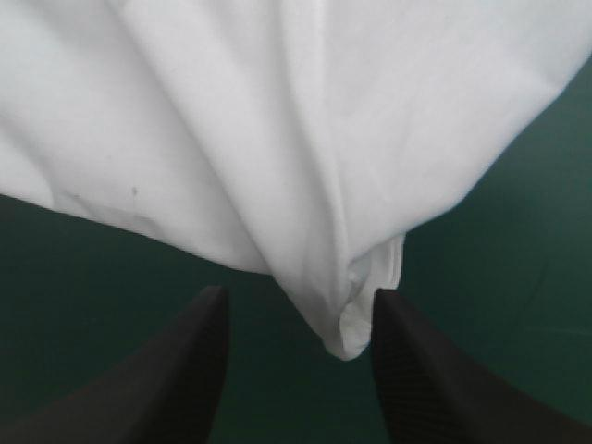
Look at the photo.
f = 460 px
Could you check if point <393, 68> is closer to the camera than 8 cm? Yes or no?
no

Report the depth value at point <90, 429>. In centimeters, please. Leave out the unit.
6.1

I want to know how far the T-shirt seen at <278, 119> is from the camera. In centimeters, please. Leave out the unit.
15.5

What is the depth value of point <41, 60> in centimeters? Leave out the unit.
17.1

Depth of point <533, 120> from the viewer in centimeters? Leave out the unit.
14.7

How far back from the lens is point <486, 376> in centimeters? Leave out the unit.
8.0

Give the depth of point <166, 68> relative to the camera. In centimeters, please. Leave out the unit.
15.6

